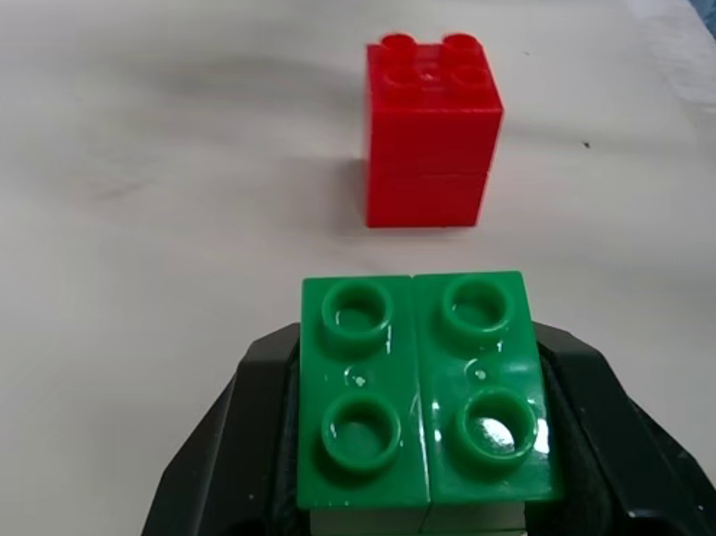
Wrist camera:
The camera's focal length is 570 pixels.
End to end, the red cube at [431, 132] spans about 0.046 meters.
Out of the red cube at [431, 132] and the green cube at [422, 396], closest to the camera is the green cube.
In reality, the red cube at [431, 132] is 0.031 meters wide.
